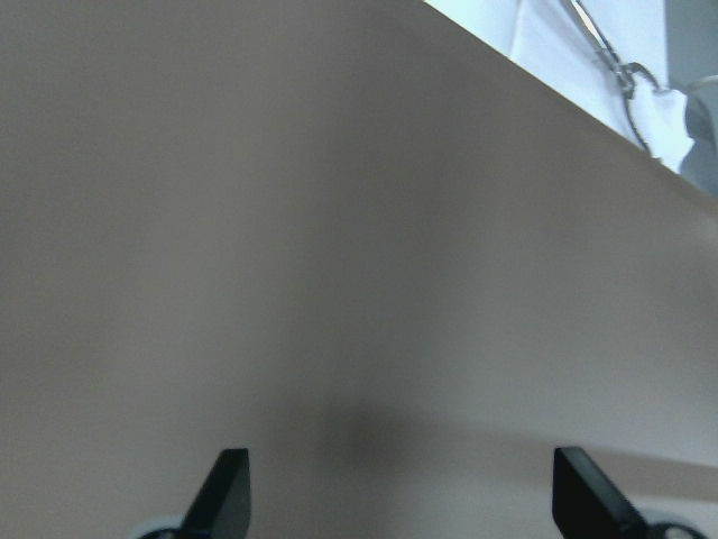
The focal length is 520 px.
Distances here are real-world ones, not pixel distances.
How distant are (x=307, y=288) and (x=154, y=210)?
90 mm

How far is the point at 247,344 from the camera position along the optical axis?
26.5 centimetres

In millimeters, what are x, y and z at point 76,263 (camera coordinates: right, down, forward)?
(-132, -2, 242)

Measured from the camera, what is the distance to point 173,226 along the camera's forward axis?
26.4 cm

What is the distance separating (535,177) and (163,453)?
0.330m

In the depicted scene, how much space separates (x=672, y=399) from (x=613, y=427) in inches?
3.67

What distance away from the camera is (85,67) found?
0.870ft

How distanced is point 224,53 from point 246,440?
0.216 m

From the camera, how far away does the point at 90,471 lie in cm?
21.7

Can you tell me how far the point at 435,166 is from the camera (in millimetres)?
364

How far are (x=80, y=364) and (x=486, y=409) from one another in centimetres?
23.2

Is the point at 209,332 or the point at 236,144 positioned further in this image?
the point at 236,144

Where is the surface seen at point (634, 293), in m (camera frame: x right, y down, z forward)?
(0.238, 0.023, 0.450)

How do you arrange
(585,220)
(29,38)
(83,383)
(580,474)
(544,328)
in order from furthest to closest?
(585,220) → (544,328) → (29,38) → (83,383) → (580,474)

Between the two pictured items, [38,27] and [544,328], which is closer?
[38,27]

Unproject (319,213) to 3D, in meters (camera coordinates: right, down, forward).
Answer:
(-0.024, -0.032, 0.307)

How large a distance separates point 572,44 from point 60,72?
581 millimetres

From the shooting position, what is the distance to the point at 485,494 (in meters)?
0.315

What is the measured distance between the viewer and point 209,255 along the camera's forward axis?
0.876ft

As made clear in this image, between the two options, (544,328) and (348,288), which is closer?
(348,288)

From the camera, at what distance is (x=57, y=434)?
0.704 ft

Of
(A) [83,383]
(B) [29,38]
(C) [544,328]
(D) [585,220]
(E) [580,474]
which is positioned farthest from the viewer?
(D) [585,220]

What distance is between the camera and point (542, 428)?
35.4 centimetres
